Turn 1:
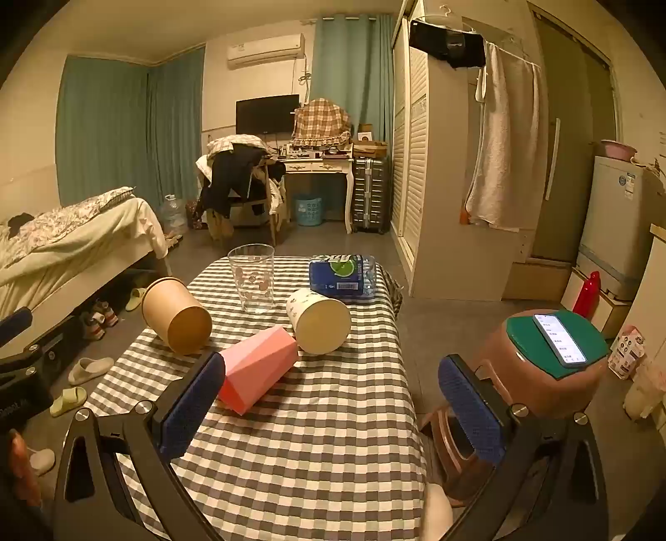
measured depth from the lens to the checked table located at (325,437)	20 centimetres
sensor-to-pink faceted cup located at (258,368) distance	24 centimetres
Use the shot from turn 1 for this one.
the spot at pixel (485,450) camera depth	6 centimetres
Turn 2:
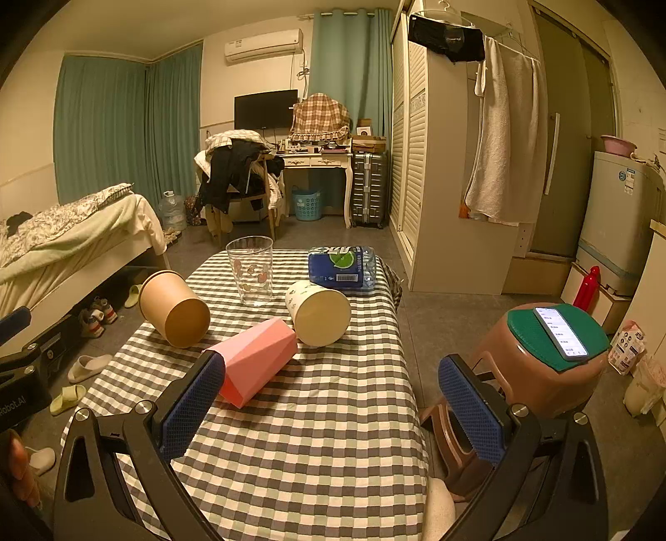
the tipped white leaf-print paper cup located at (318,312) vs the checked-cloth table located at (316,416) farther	the tipped white leaf-print paper cup
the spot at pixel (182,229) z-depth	239 centimetres
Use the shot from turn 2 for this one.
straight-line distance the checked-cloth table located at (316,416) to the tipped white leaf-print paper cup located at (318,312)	11 centimetres
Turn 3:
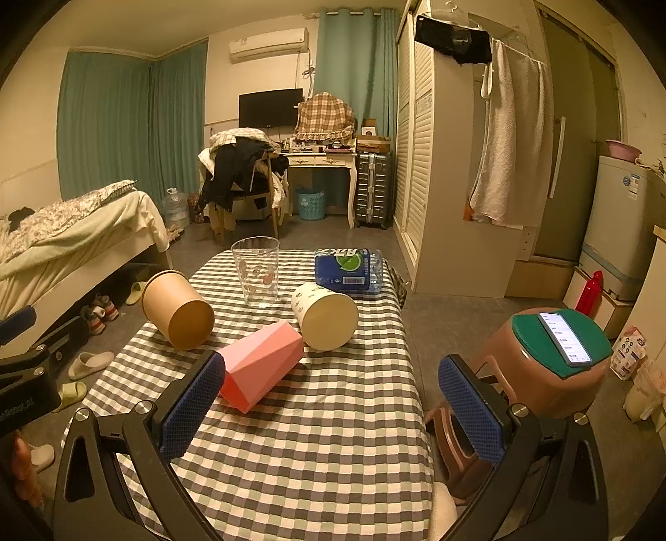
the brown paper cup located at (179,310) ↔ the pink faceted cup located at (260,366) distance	12 centimetres
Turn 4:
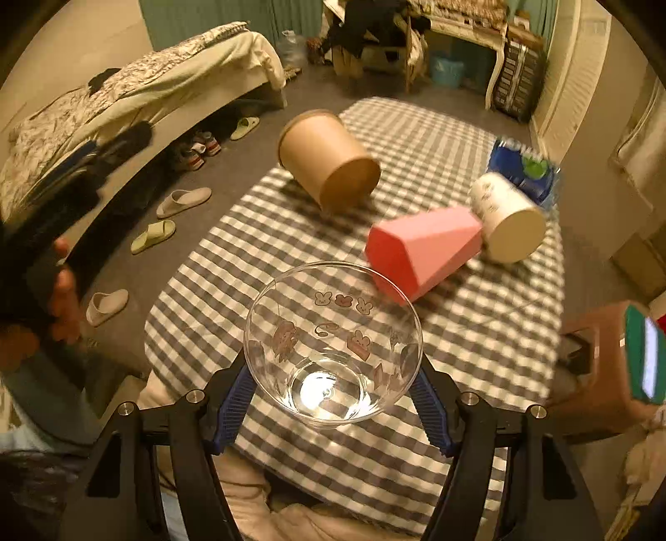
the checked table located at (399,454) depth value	15 centimetres
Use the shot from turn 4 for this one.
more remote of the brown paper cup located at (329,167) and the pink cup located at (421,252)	the brown paper cup
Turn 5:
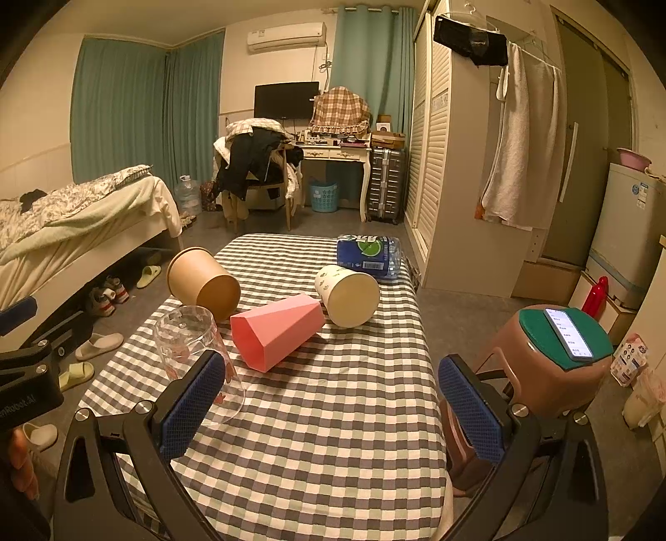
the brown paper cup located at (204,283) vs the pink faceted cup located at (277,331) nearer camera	the pink faceted cup
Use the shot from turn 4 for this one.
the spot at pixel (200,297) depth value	22 centimetres
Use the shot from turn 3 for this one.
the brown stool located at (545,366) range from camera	30 centimetres
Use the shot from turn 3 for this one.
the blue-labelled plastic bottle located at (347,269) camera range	39 centimetres
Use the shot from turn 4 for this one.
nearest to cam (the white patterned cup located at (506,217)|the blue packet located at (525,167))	the white patterned cup
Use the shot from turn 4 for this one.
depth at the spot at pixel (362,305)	13 centimetres
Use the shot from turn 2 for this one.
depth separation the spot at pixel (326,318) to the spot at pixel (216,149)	111 centimetres
